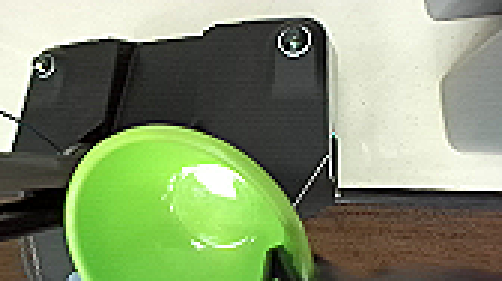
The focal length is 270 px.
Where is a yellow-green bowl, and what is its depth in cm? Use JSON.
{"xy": [186, 201], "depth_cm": 16.9}
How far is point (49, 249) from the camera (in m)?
0.501
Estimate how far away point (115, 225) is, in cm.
15.5
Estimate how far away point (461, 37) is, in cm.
63.9
